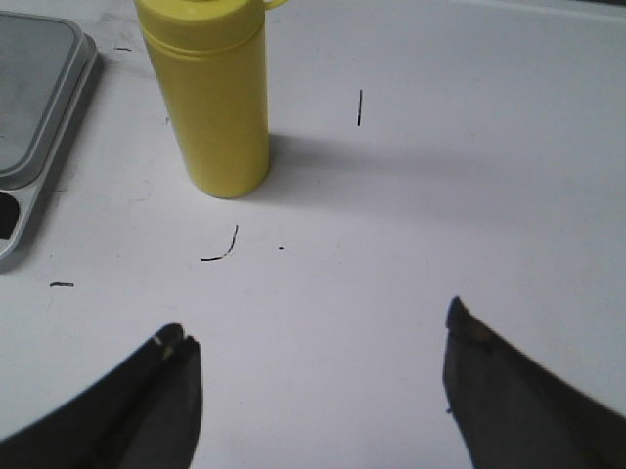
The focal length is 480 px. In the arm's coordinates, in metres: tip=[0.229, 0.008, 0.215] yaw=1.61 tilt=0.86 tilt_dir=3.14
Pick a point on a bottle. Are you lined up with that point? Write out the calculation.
Bottle: pixel (205, 44)
Spot straight below the gripper: (308, 435)
Offset right in the picture ≈ -0.049 m
Offset up in the picture ≈ 0.156 m
Picture right, in the arm's axes = (cos(yaw), sin(yaw)) = (cos(1.61), sin(1.61)) = (-0.039, 0.999)
Picture up, in the arm's axes = (-sin(yaw), cos(yaw)) = (-0.999, -0.039)
Move = offset right × picture right + offset up × picture up = -0.049 × (-0.039, 0.999) + 0.156 × (-0.999, -0.039) = (-0.154, -0.055) m
New position = tip + move = (0.229, 0.008) + (-0.154, -0.055) = (0.075, -0.047) m
Length of the move = √((-0.154)² + (-0.055)²) = 0.164 m
Lined up (within 0.02 m)? 0.164 ≥ 0.02, so no
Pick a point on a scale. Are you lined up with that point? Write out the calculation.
Scale: pixel (49, 56)
Spot straight below the gripper: (308, 435)
Offset right in the picture ≈ -0.191 m
Offset up in the picture ≈ 0.258 m
Picture right, in the arm's axes = (cos(yaw), sin(yaw)) = (cos(1.61), sin(1.61)) = (-0.039, 0.999)
Picture up, in the arm's axes = (-sin(yaw), cos(yaw)) = (-0.999, -0.039)
Move = offset right × picture right + offset up × picture up = -0.191 × (-0.039, 0.999) + 0.258 × (-0.999, -0.039) = (-0.250, -0.201) m
New position = tip + move = (0.229, 0.008) + (-0.250, -0.201) = (-0.021, -0.193) m
Length of the move = √((-0.250)² + (-0.201)²) = 0.321 m
Lined up (within 0.02 m)? 0.321 ≥ 0.02, so no
